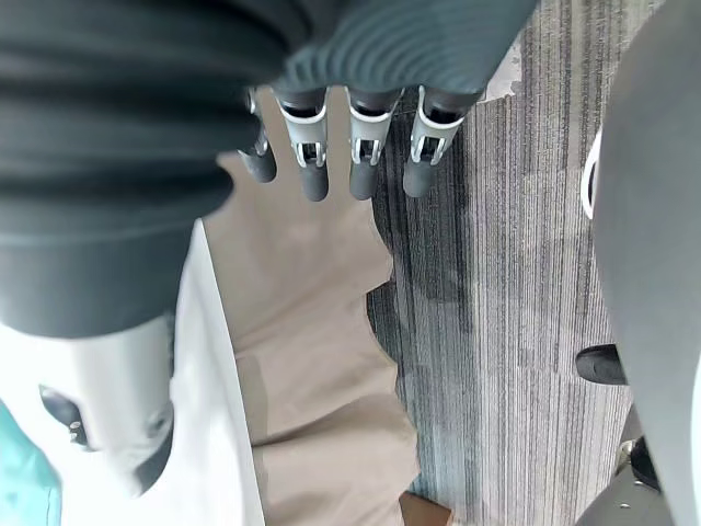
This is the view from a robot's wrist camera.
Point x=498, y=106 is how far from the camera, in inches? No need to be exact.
I'd estimate 26 inches.
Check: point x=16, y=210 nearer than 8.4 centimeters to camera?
Yes.
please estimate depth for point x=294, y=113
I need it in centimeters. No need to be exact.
The camera is 12 centimeters from point x=294, y=113.
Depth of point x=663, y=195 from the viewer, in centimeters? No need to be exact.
Its depth is about 11 centimeters.
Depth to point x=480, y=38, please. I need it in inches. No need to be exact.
Approximately 3 inches.
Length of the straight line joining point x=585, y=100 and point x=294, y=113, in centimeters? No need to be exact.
The distance is about 67 centimeters.
